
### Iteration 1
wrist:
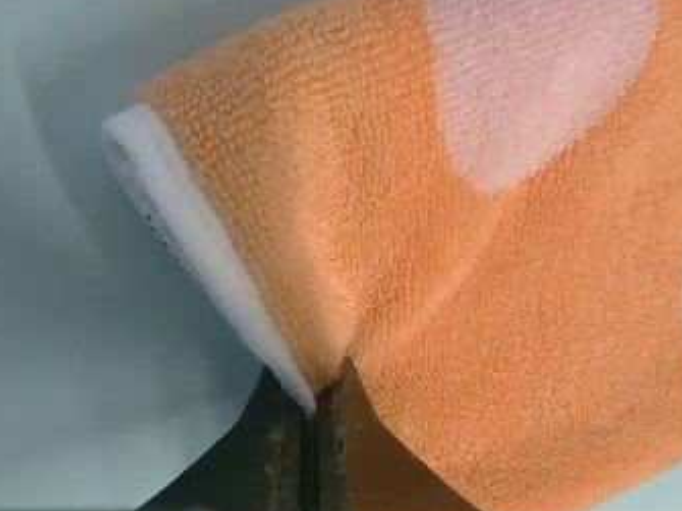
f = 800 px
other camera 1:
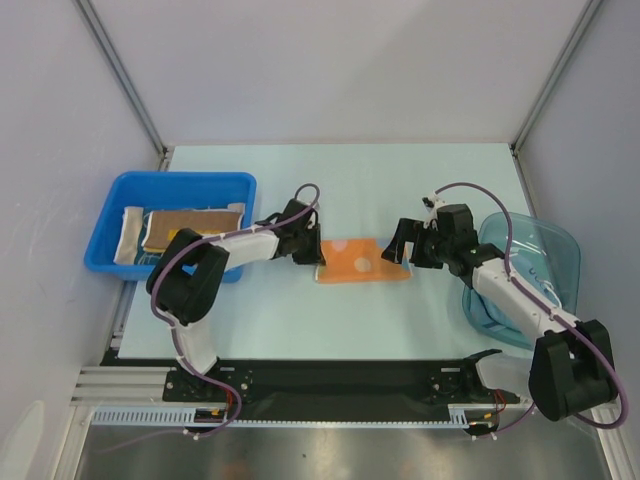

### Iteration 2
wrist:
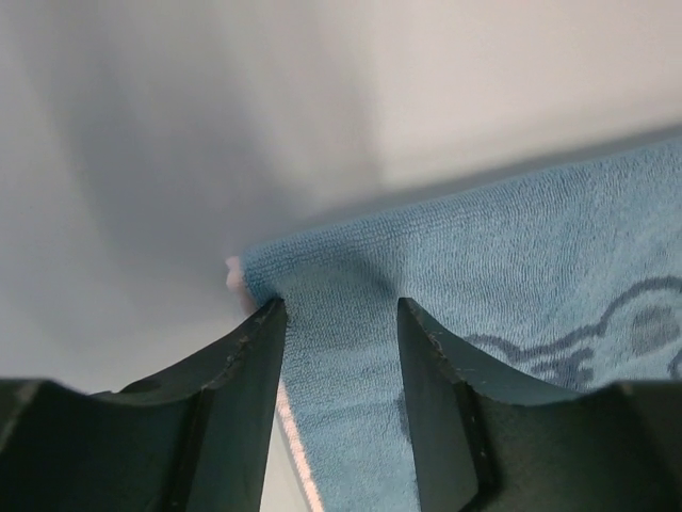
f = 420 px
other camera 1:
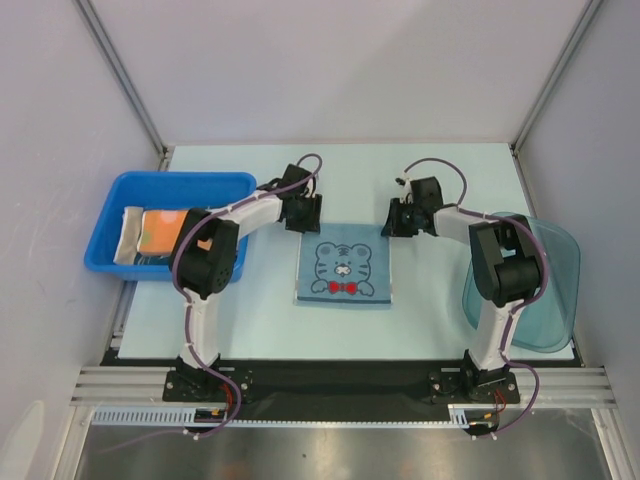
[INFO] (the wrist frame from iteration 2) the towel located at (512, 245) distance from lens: 6.3 inches.
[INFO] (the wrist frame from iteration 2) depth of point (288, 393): 6.6 inches.
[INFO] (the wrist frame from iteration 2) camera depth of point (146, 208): 5.1 inches.
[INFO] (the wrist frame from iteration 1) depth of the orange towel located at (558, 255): 6.0 inches.
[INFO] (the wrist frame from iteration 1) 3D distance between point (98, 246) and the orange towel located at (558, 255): 3.4 inches.
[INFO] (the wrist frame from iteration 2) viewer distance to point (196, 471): 2.5 inches.
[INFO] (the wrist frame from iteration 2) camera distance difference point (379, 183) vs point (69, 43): 1.2 inches.
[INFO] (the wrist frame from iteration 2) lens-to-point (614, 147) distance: 6.2 inches.
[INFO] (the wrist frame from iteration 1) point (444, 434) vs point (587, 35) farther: Point (444, 434).
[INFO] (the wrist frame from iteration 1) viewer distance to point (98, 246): 4.9 inches.
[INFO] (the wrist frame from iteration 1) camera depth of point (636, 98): 5.7 inches.
